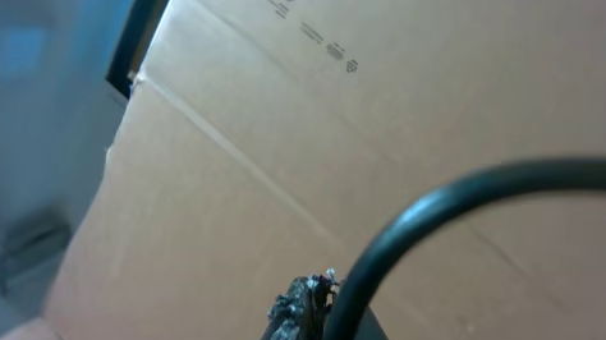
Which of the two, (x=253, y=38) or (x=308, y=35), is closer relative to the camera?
(x=308, y=35)

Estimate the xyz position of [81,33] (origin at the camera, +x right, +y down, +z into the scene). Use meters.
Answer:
(-1.188, -0.735, 2.271)

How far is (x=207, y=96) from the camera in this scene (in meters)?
0.520

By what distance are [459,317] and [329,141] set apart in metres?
0.257

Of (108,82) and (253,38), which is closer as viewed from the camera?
(253,38)

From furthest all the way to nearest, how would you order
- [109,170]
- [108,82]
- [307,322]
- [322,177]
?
[108,82] > [109,170] > [322,177] > [307,322]

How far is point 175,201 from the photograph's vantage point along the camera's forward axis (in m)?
0.617

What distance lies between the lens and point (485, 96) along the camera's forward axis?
0.380 m

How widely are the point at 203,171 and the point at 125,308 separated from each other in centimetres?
36.5

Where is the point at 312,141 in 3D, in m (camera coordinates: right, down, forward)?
(0.012, -0.034, 0.481)

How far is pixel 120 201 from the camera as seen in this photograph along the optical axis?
672 mm

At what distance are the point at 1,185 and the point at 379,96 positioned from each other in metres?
3.398

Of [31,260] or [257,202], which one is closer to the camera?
[257,202]

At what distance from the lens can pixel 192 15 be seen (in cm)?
48.3

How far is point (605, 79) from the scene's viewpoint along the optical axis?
1.090 feet

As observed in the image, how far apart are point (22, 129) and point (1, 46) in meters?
0.534

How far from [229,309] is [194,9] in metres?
0.433

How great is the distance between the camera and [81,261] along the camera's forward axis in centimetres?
78.7

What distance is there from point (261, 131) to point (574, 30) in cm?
33.9

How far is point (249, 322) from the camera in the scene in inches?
25.19

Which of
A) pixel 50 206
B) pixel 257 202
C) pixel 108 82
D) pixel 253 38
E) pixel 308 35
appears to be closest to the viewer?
pixel 308 35

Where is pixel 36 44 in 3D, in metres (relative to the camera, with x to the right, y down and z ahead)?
(-1.485, -0.708, 2.381)

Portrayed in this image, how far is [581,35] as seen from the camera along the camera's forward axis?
328mm
